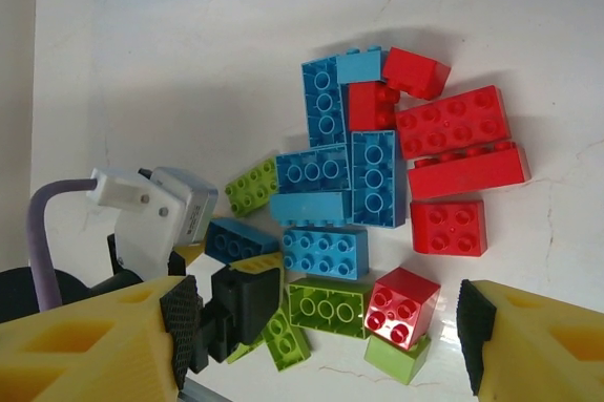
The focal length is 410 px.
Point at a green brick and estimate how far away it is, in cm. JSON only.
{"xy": [323, 304], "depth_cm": 29.9}
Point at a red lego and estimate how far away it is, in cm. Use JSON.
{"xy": [467, 119], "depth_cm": 24.5}
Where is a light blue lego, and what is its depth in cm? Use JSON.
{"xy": [337, 254], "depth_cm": 29.4}
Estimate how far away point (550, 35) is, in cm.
23.8
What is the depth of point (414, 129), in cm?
26.3
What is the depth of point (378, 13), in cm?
29.7
